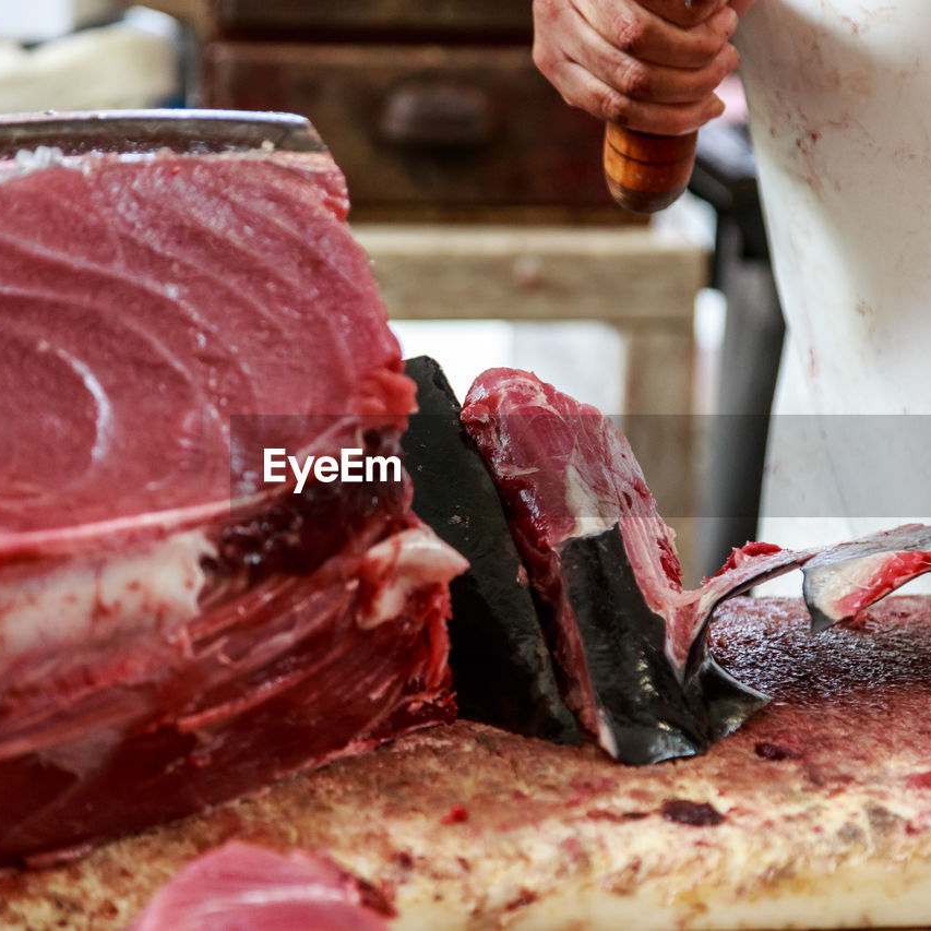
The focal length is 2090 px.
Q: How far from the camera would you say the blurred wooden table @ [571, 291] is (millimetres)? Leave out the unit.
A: 2031
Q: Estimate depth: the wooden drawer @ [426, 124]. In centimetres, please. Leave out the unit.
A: 199.3
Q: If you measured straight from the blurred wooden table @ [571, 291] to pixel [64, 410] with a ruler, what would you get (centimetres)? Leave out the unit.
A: 121.5
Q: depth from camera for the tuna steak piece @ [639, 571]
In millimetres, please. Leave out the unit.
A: 959
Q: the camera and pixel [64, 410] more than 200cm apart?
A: no
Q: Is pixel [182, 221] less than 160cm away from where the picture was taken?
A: yes
